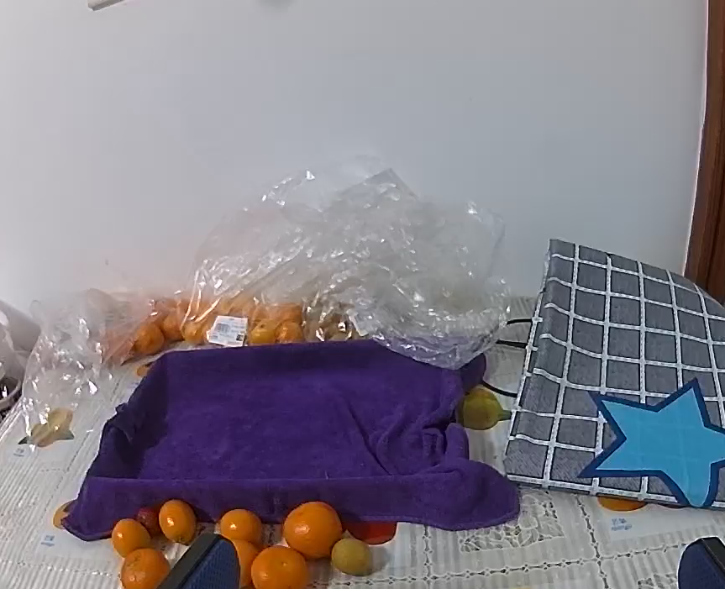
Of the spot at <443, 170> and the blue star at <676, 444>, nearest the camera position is the blue star at <676, 444>.
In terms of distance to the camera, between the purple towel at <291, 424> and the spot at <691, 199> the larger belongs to the spot at <691, 199>.
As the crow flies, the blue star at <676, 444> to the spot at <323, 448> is 31 centimetres.
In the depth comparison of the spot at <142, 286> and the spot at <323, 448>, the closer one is the spot at <323, 448>.
